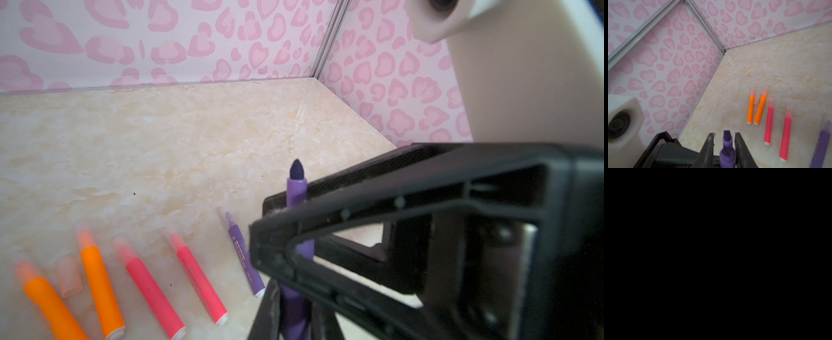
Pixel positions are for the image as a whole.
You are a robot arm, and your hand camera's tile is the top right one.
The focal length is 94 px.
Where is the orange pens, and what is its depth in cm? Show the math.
Pixel: (749, 108)
Opposite edges: (748, 124), (752, 90)
Size in pixels = √((752 - 748)² + (124 - 90)²) = 34 px
True size ≈ 12.0 cm
Depth = focal length · true size / size in pixels = 94 · 12.0 / 34 = 33.2 cm
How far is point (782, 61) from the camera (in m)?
0.37
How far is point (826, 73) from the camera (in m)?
0.27
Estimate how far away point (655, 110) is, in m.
0.49
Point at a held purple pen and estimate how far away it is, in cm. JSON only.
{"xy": [727, 154], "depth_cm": 7.6}
